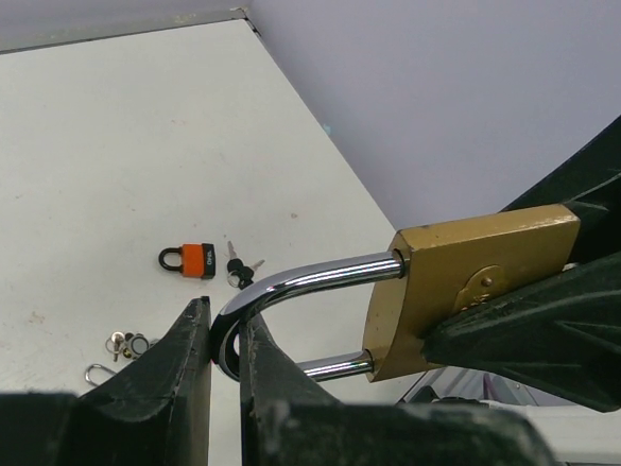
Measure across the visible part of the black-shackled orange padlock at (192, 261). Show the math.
Real size ≈ 7.3 cm
Endpoints: (158, 261), (214, 261)
Apparent size = 214 - 158 = 56 px
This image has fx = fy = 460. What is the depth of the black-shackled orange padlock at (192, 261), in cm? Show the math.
Distance = focal length * real size / apparent size = 460 * 7.3 / 56 = 60.0 cm
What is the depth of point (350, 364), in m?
0.149
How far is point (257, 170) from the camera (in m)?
0.731
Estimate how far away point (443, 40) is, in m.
0.683
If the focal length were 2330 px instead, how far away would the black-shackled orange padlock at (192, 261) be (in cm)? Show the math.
Distance = focal length * real size / apparent size = 2330 * 7.3 / 56 = 303.7 cm
